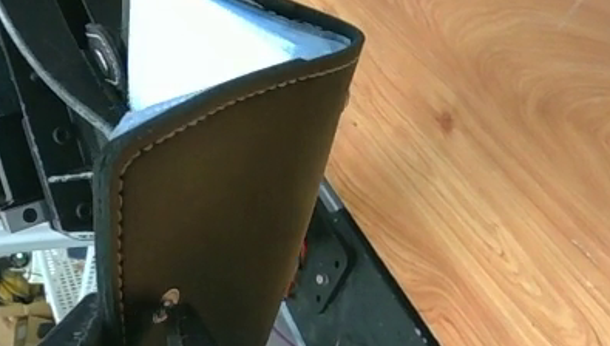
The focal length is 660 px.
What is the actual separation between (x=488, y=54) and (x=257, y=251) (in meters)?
0.340

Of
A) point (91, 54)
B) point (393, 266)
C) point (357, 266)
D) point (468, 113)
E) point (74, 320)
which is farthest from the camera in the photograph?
point (357, 266)

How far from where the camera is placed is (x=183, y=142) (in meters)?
0.119

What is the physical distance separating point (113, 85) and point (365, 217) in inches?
13.82

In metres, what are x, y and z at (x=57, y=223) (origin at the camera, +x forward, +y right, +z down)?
(0.238, -0.093, 0.019)

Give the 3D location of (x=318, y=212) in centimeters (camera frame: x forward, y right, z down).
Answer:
(59.1, 1.0, 3.5)

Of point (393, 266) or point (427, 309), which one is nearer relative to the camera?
point (427, 309)

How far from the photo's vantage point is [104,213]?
11.4 centimetres

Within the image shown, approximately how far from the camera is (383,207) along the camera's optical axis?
0.527 meters

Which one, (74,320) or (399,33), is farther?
(399,33)

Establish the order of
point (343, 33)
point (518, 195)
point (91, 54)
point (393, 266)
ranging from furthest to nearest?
point (393, 266) → point (518, 195) → point (91, 54) → point (343, 33)

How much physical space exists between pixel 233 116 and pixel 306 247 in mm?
480

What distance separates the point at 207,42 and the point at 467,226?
319 mm

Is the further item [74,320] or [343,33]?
[343,33]

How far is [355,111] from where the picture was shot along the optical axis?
22.38 inches

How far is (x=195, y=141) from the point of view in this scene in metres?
0.121

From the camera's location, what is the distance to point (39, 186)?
9.78 inches

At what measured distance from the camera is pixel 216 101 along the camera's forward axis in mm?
121

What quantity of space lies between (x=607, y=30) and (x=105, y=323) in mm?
341

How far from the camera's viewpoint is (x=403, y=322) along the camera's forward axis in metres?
0.498

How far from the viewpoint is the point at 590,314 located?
37.6 centimetres

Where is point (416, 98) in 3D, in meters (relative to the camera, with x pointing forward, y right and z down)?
(0.508, 0.076, -0.053)

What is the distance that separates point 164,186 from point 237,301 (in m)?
0.044
